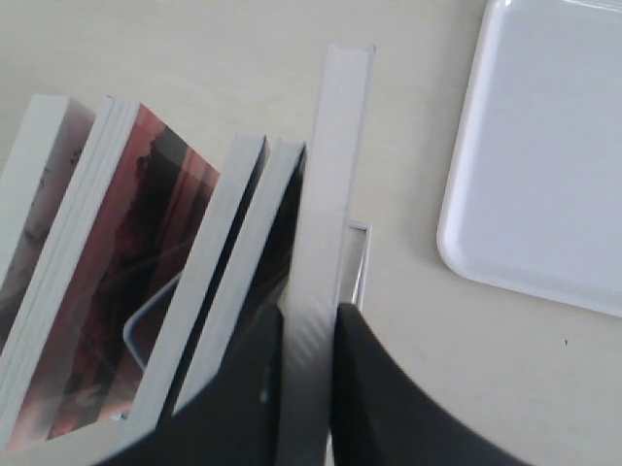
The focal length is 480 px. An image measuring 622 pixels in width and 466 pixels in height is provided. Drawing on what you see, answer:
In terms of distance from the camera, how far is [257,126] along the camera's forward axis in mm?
419

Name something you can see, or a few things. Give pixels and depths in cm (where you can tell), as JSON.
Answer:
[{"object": "empty white tray", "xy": [544, 146], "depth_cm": 38.8}, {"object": "red-covered book", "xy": [127, 244]}, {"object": "dark-spined book", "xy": [335, 146], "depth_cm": 10.9}]

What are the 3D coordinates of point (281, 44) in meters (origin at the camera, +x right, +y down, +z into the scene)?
(-0.025, -0.153, 0.434)

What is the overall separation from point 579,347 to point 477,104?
0.667ft

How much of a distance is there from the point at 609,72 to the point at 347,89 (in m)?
0.379

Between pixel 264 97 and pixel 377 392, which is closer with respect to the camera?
pixel 377 392

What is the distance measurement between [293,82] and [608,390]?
1.138 ft

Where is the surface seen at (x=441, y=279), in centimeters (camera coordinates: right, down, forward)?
(10.5, 5.2, 38.0)

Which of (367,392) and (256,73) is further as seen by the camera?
(256,73)

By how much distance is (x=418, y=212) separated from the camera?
1.287 ft

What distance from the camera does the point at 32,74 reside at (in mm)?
447

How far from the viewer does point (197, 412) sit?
0.072 meters

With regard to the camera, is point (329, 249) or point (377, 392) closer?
point (377, 392)

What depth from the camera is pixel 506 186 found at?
15.10 inches

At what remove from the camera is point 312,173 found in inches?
4.24

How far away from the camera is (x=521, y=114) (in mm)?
395

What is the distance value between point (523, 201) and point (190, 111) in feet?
0.952

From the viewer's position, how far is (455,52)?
41.8cm
